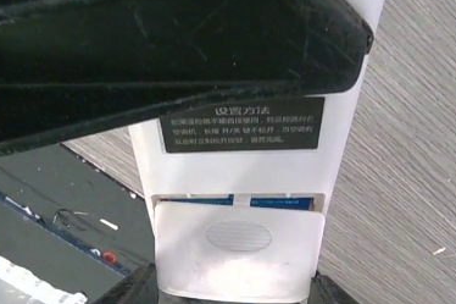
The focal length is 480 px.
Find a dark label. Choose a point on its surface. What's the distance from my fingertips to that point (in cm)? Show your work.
Where the fingertips would meet: at (233, 278), depth ≈ 14.9 cm
Dark label: at (277, 123), depth ≈ 10.9 cm
Ahead = object depth - fingertip depth = 10.9 - 14.9 = -4.0 cm
Right of the fingertips ≈ 1.1 cm
Down from the fingertips ≈ -4.0 cm
Distance = √(ahead² + right² + down²) = √((-4.0)² + 1.1² + (-4.0)²) = 5.8 cm
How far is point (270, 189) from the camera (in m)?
0.124
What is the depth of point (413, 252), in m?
0.318
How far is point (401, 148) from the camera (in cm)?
27.6
